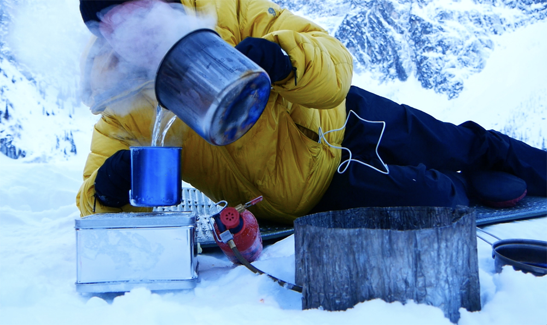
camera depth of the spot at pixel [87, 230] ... 799 millimetres
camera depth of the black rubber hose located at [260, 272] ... 833 millimetres
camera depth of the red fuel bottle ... 882 millimetres
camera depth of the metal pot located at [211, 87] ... 708 millimetres
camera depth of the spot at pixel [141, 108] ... 964 millimetres
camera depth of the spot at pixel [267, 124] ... 987 millimetres
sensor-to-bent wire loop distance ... 1075 millimetres
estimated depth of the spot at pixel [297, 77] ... 856 millimetres
